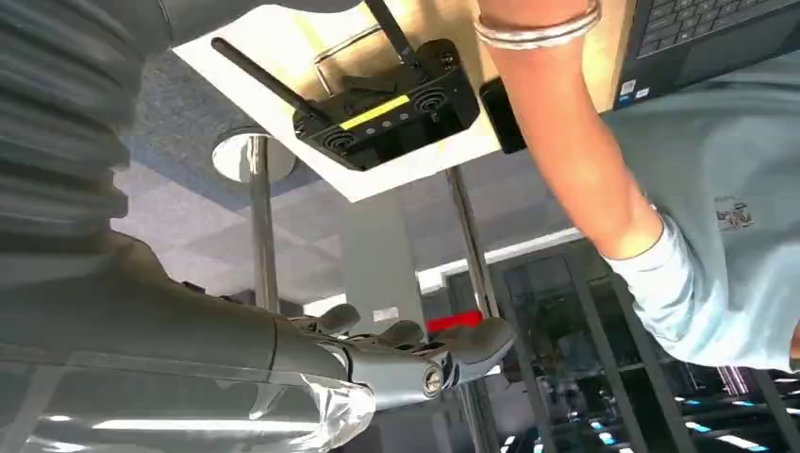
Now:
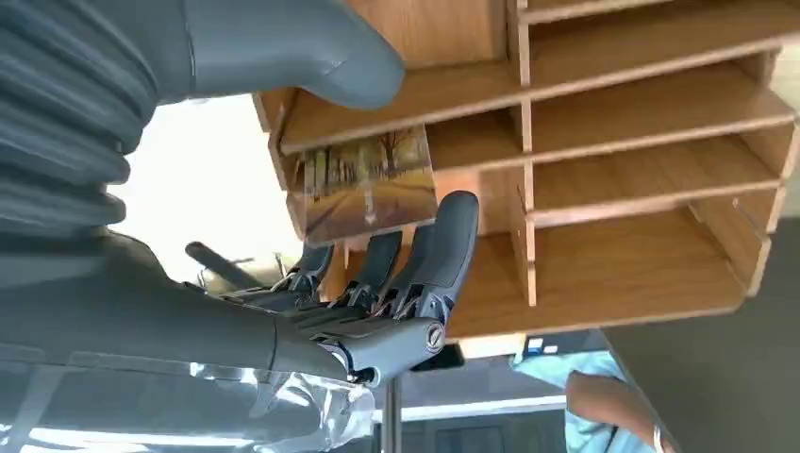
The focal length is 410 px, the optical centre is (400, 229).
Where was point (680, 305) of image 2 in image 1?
out of view
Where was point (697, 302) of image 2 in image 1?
out of view
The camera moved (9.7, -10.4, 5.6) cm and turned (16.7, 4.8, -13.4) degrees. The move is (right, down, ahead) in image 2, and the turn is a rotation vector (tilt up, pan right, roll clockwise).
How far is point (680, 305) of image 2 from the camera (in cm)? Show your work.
Match in image 1: out of view, so can't triangulate
Depth by eye ≈ 19.4 cm
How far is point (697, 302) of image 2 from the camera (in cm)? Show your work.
Match in image 1: out of view, so can't triangulate
Depth by eye ≈ 19.4 cm
